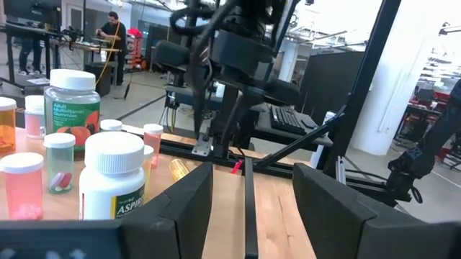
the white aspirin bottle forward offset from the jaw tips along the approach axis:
2 inches
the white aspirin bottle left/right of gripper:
left
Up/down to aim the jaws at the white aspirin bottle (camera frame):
down
